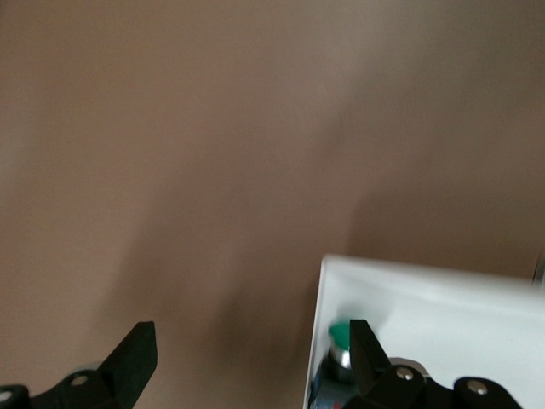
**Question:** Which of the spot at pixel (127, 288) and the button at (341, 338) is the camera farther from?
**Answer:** The spot at pixel (127, 288), I'd say.

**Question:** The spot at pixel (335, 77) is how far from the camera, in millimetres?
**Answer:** About 316 millimetres.

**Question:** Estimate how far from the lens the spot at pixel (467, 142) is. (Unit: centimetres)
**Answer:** It's 30.9 centimetres away.

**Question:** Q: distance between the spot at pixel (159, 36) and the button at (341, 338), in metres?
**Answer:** Close to 0.331 metres.

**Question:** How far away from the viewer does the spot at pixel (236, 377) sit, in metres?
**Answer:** Around 0.359 metres.

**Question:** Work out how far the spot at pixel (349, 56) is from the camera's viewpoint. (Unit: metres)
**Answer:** 0.312 metres, roughly.

